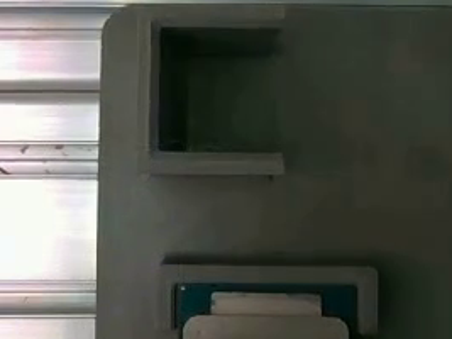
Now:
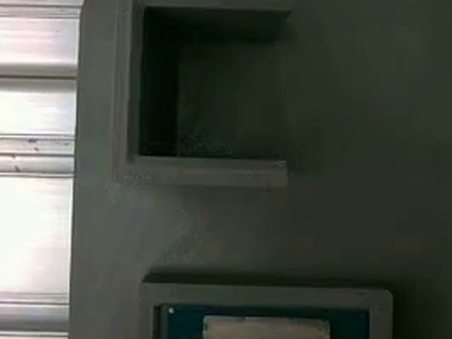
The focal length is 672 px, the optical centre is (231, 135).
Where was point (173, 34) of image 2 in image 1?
[182, 51]
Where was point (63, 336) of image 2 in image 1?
[90, 318]
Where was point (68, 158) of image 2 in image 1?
[91, 161]
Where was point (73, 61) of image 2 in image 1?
[96, 76]
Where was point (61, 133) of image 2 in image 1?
[85, 139]
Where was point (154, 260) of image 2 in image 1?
[169, 245]
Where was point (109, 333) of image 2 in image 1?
[131, 312]
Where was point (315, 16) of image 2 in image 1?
[304, 32]
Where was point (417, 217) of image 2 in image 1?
[398, 205]
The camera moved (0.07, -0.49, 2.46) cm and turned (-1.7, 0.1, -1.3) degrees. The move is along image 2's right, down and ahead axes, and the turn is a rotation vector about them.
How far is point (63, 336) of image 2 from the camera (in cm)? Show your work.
In image 1: (90, 318)
Lens distortion: small
Corrected for the turn = (90, 318) rotated by (1.7, -0.1, 1.3) degrees = (86, 294)
Parallax in y = 294 - 336 = -42 px
Pixels from centre = 294 - 135 = 159 px
Depth = (focal length * move down - pixels from centre * move ahead) / parallax = (672 * (-0.49) - 159 * 2.46) / (-42) = (-329.28 - 391.14) / (-42) = -720.42 / (-42) = 17.2 cm
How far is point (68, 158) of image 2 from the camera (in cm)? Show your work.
In image 1: (91, 161)
Lens distortion: small
Corrected for the turn = (91, 161) rotated by (1.7, -0.1, 1.3) degrees = (90, 138)
Parallax in x = 90 - 68 = 22 px
Pixels from centre = 90 - 231 = -141 px
Depth = (focal length * move right - pixels from centre * move ahead) / parallax = (672 * 0.07 - (-141) * 2.46) / 22 = (47.04 - (-346.86)) / 22 = 393.9 / 22 = 17.9 cm
